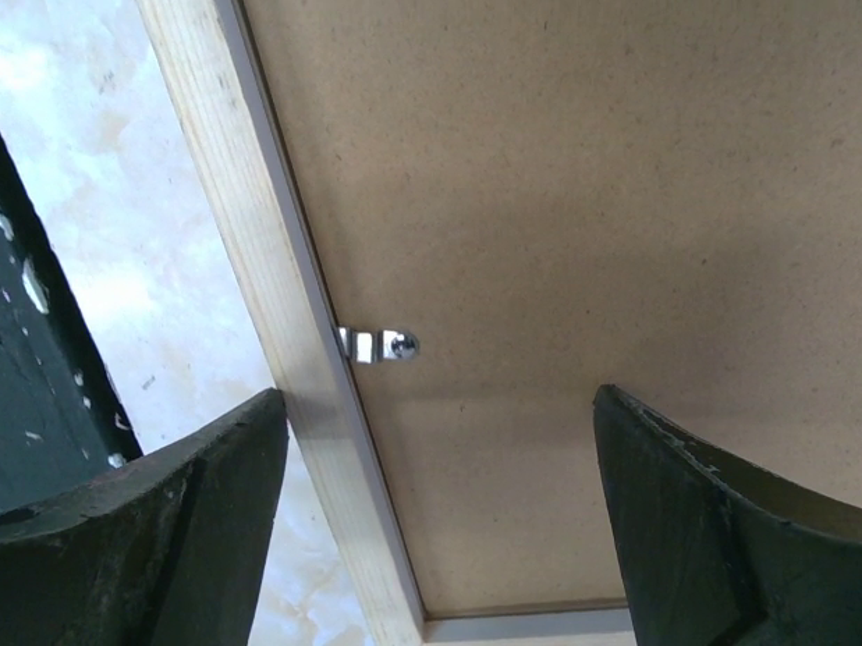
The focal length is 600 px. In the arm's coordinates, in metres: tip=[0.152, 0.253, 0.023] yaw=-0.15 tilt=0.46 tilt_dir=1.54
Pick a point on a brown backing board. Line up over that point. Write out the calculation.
Brown backing board: at (674, 187)
Spot straight below the gripper: (445, 386)
Gap right in the image: about 0.049 m
Gap up in the image: about 0.053 m
Image right, in the arm's axes = (cos(yaw), sin(yaw)) = (cos(-0.15), sin(-0.15)) = (0.989, -0.149)
Image up, in the arm's axes = (-sin(yaw), cos(yaw)) = (0.149, 0.989)
Move = gap right * image right + gap up * image up = 0.049 * (0.989, -0.149) + 0.053 * (0.149, 0.989) = (0.056, 0.045) m
New position = tip + move = (0.152, 0.253) + (0.056, 0.045) = (0.208, 0.298) m
Length of the move = sqrt(0.056^2 + 0.045^2) = 0.072 m
Lined up before the move (within 0.02 m)? 0.072 >= 0.02, so no
